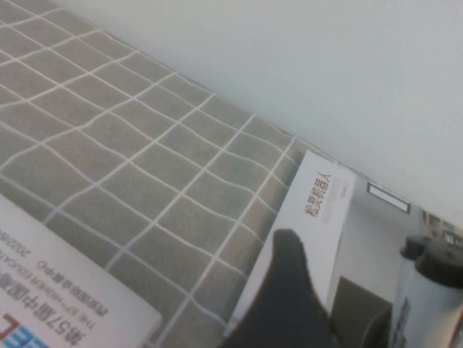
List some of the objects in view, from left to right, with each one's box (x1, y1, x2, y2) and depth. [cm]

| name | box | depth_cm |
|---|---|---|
| white printed box | [0, 195, 161, 348] | 19.1 |
| white printed box | [224, 152, 428, 347] | 36.2 |
| clear bottle with black cap | [390, 239, 463, 348] | 12.6 |

